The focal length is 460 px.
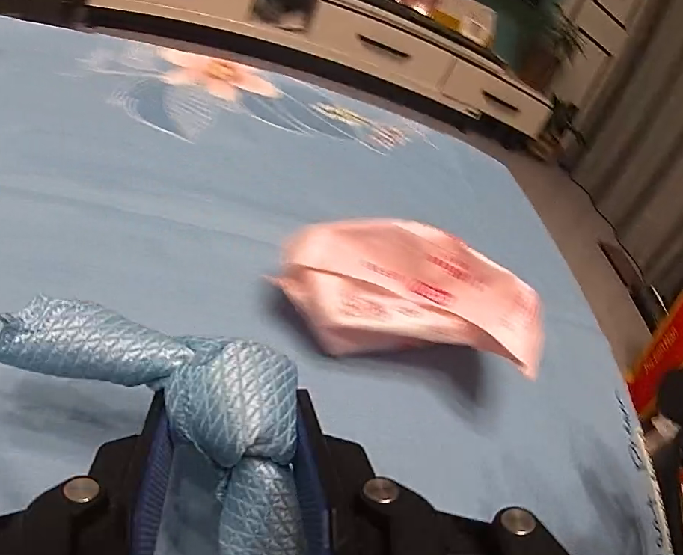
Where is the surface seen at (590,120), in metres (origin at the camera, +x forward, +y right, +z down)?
(2.341, 1.540, -0.904)

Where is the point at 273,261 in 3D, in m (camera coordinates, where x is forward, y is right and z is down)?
(0.243, -0.036, -0.009)

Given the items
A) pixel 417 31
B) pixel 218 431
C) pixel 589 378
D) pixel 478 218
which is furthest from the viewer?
pixel 417 31

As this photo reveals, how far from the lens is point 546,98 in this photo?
86.99 inches

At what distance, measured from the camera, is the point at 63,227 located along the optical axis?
195 mm

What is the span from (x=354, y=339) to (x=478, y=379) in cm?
9.5

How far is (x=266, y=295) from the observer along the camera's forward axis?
8.80 inches

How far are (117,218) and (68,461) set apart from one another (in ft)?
0.430

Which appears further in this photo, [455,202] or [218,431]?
[455,202]

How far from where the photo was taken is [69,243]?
0.190 metres

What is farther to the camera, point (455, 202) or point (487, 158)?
point (487, 158)

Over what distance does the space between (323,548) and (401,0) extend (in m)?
2.168

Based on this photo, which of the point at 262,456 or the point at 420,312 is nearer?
the point at 262,456

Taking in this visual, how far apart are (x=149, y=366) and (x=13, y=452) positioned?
0.073 meters

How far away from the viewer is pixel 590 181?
7.899ft

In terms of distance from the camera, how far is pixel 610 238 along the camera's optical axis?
6.891 feet

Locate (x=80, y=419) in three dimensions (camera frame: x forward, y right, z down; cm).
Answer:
(14.0, -9.2, 5.2)

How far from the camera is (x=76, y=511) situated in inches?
2.40

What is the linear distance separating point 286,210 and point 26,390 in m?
0.183

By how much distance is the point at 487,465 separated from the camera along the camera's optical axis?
8.35 inches

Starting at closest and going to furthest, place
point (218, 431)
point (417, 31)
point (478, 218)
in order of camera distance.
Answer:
point (218, 431)
point (478, 218)
point (417, 31)

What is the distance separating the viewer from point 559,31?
1.908 metres
